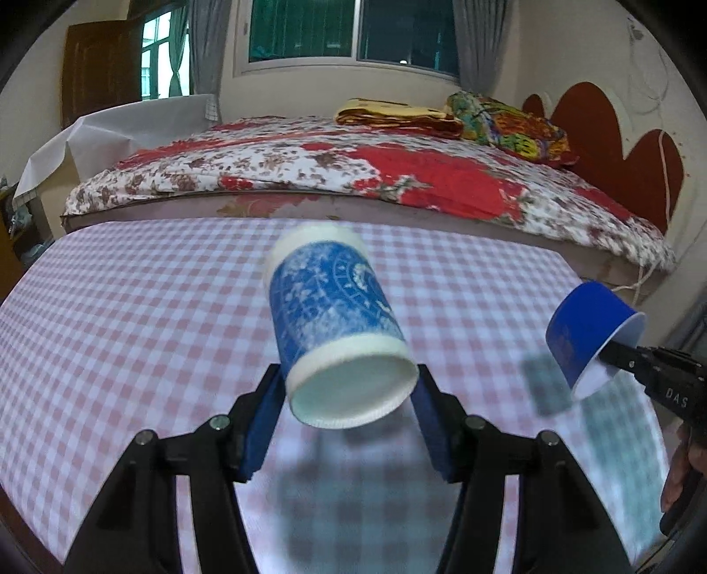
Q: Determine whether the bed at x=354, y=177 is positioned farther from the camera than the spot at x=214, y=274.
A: yes
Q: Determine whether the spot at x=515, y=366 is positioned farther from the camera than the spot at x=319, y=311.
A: yes
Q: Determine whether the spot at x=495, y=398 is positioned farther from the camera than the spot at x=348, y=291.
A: yes
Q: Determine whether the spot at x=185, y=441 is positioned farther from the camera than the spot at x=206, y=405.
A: no
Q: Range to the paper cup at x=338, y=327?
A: 9.1 cm.
